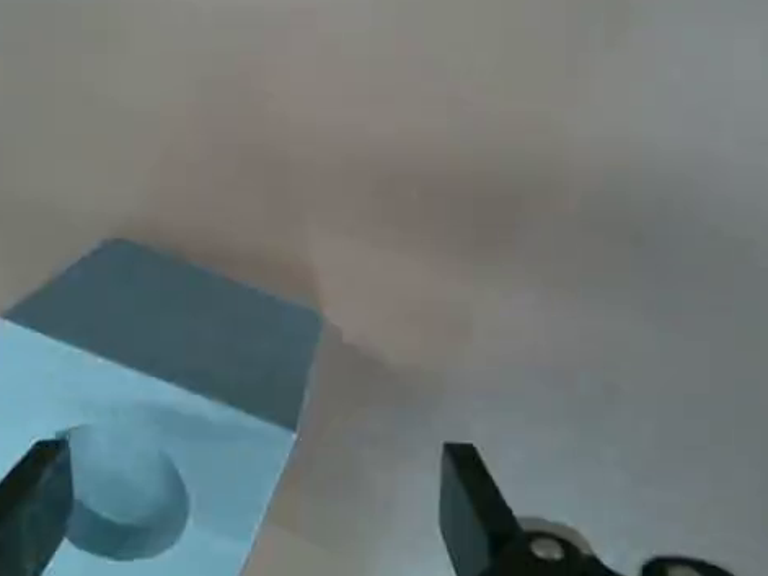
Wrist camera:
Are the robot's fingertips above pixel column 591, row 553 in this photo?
yes

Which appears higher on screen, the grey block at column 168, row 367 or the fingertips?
the grey block at column 168, row 367

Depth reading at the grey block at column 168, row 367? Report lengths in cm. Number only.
18.3

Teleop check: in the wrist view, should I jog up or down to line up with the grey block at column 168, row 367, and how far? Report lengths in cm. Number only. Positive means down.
-1.2

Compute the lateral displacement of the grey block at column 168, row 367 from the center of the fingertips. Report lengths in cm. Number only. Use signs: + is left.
2.8

